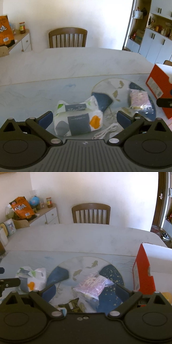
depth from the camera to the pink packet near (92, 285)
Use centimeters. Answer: approx. 22.7 cm
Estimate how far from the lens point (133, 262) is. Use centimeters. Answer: approx. 34.2 cm
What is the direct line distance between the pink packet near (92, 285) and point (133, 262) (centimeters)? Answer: approx. 20.8 cm
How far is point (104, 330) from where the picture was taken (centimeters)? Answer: approx. 4.0 cm
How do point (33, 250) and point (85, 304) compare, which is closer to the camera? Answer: point (85, 304)
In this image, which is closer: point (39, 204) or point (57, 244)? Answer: point (57, 244)
